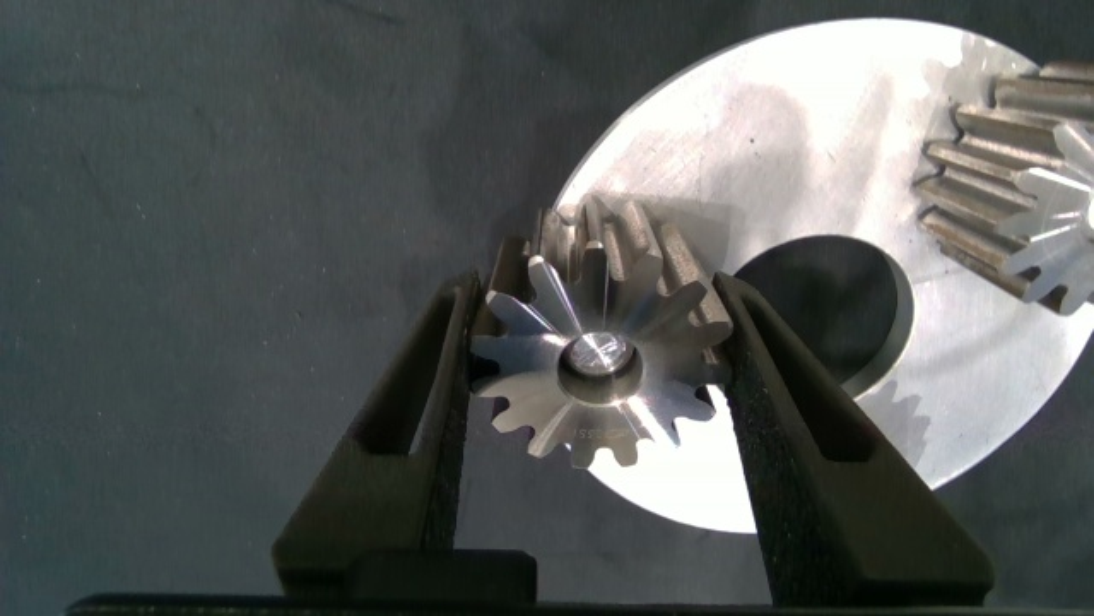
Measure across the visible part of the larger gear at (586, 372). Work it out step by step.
Real size ~ 5.4 cm
Endpoints: (529, 452), (682, 240)
Apparent size = sqrt((682 - 529)**2 + (452 - 240)**2) = 261 px
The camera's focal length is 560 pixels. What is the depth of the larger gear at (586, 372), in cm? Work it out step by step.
Depth = focal length * real size / apparent size = 560 * 5.4 / 261 = 11.6 cm
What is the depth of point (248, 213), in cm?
13.4
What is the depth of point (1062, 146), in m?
0.098
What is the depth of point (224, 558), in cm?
19.0
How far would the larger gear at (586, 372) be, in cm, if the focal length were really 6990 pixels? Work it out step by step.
Depth = focal length * real size / apparent size = 6990 * 5.4 / 261 = 144.6 cm
